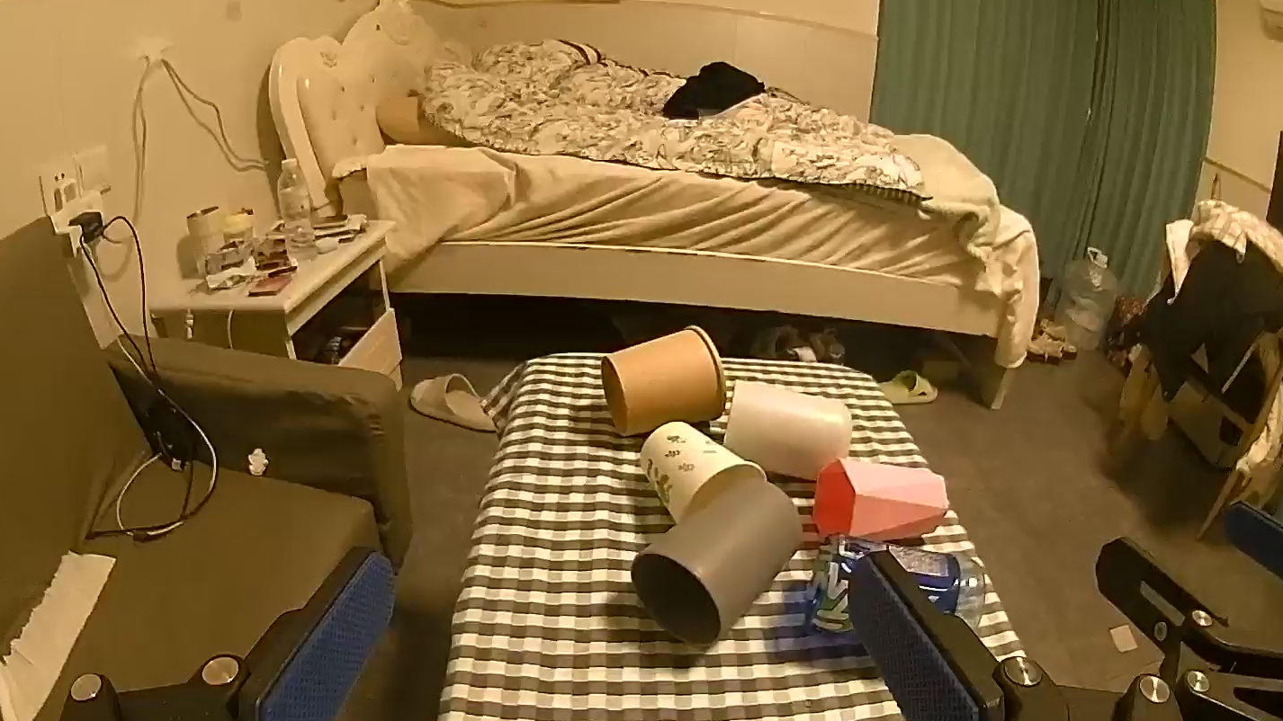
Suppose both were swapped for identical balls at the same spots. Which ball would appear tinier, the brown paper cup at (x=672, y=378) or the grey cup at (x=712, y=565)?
the brown paper cup
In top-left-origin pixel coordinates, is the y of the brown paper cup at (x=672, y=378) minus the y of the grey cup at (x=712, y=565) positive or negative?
negative
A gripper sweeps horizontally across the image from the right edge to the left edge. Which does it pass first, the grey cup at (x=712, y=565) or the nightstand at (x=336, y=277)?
the grey cup
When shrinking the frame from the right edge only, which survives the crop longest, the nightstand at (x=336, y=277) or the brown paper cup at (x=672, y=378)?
the nightstand
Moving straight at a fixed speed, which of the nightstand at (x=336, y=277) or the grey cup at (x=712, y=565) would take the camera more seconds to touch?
the nightstand
